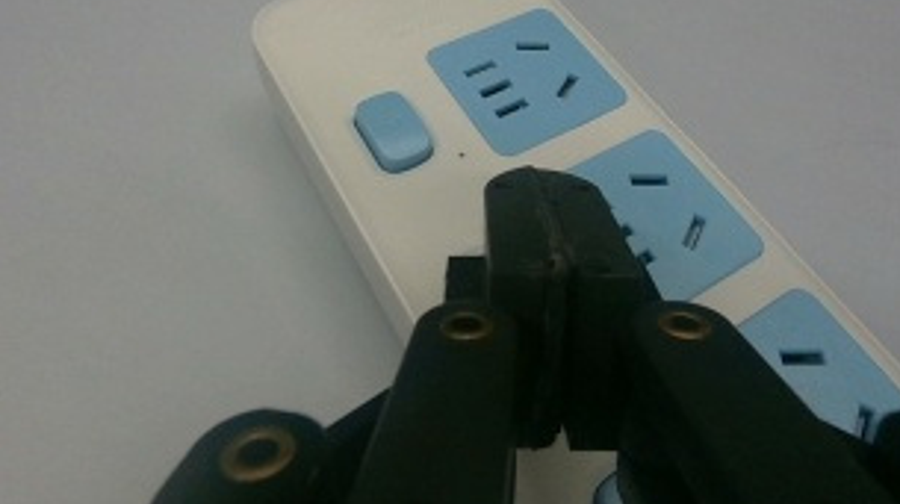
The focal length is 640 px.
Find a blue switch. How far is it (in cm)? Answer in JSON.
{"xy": [390, 128], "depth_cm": 12.9}
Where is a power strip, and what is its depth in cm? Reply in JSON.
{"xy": [444, 81], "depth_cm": 13.9}
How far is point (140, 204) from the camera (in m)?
0.152
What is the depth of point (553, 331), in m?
0.076
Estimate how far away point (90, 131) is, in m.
0.164
